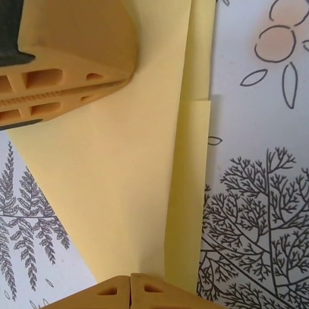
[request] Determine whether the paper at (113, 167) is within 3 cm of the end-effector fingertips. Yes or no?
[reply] No
